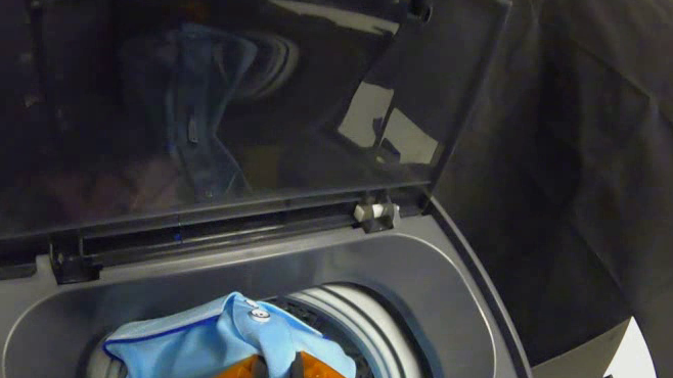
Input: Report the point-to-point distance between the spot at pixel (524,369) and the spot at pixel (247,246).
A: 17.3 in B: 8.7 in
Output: B
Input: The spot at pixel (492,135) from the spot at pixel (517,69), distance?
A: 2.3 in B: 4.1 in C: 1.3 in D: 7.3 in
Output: D
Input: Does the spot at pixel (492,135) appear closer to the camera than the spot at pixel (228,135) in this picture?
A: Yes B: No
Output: B
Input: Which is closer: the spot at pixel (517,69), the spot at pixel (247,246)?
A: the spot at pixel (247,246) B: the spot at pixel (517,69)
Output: A
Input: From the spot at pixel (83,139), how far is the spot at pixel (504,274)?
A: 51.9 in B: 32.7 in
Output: B
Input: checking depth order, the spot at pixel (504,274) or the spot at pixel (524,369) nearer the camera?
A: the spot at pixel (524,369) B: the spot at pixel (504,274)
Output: A
